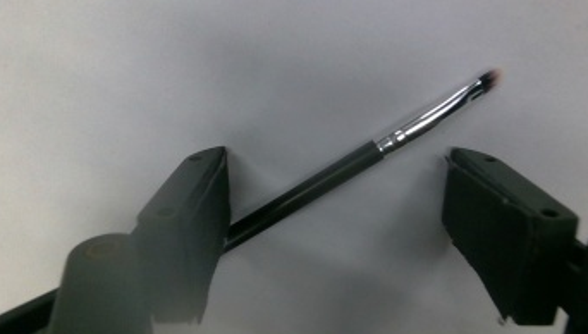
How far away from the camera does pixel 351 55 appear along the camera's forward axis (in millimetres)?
94

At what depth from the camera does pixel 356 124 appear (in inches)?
3.88

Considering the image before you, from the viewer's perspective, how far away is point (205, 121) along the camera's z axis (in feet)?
0.328

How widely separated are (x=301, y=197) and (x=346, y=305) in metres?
0.037

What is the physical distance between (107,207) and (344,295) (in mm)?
73

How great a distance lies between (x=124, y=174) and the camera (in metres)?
0.105

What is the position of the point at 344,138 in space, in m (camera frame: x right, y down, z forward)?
(0.014, -0.008, 0.100)

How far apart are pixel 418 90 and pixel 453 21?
0.019m

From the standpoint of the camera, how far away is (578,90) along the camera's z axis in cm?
9.4

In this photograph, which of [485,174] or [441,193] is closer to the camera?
[485,174]

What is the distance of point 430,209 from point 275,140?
0.155 ft

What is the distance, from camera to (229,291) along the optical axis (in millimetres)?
113

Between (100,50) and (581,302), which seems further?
(100,50)

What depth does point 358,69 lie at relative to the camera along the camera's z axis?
0.095 meters

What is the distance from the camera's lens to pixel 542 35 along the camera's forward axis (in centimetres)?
9.1

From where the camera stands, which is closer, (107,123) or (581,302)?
(581,302)

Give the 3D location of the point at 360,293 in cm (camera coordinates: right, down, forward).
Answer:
(2.0, 3.7, 11.2)

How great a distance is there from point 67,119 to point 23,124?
0.013m

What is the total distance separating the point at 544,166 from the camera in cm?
9.9

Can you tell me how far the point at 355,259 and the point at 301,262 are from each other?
1.5 centimetres

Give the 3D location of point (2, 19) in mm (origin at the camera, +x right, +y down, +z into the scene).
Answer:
(-74, -38, 95)
